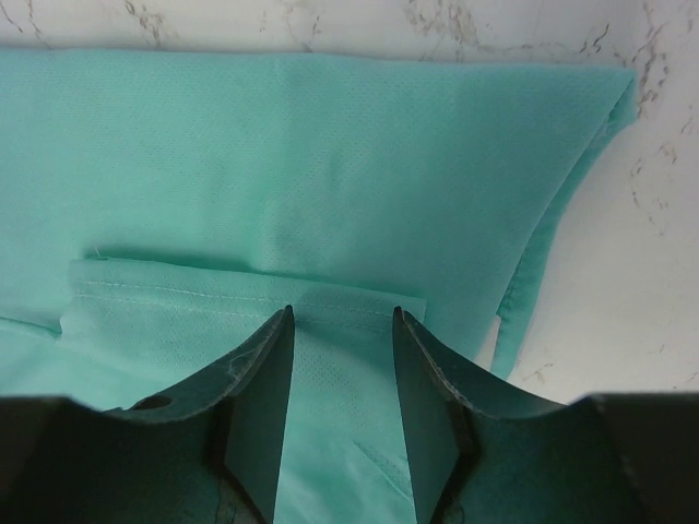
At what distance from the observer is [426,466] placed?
90 mm

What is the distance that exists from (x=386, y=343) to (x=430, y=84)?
3.72 inches

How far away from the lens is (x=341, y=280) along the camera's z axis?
16.6 cm

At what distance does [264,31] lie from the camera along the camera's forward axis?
0.485ft

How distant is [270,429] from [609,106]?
0.438ft

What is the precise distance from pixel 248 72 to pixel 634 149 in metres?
0.131

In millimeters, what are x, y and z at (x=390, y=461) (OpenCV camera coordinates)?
(20, 93, 199)

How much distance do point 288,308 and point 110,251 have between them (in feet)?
0.335

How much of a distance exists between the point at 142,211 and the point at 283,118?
0.078 metres

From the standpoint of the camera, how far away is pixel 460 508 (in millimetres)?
70

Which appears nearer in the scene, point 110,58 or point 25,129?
point 110,58

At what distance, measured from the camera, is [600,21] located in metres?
0.125

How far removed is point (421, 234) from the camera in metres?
0.155

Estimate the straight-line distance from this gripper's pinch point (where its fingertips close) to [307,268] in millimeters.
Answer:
30

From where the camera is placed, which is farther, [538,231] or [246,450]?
[538,231]

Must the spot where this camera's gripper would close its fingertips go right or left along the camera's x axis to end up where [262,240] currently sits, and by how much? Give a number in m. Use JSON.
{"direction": "left", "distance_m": 0.032}

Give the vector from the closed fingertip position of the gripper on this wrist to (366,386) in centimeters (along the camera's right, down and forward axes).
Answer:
(1.0, 3.0, 2.4)

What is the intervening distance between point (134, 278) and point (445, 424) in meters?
0.158

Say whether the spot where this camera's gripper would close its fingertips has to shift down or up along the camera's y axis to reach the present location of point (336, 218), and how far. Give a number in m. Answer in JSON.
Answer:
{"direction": "up", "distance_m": 0.037}

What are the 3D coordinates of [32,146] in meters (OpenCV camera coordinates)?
(-0.139, -0.051, 0.185)

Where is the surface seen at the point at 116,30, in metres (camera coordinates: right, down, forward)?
(-0.087, -0.088, 0.160)

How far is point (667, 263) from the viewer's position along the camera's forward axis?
0.473ft

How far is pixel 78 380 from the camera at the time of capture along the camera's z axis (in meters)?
0.234

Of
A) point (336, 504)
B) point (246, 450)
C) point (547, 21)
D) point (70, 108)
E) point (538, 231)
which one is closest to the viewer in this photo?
point (246, 450)

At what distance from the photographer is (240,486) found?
77 mm

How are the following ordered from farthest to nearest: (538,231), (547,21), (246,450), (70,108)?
(70,108)
(538,231)
(547,21)
(246,450)

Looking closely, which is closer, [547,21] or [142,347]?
[547,21]
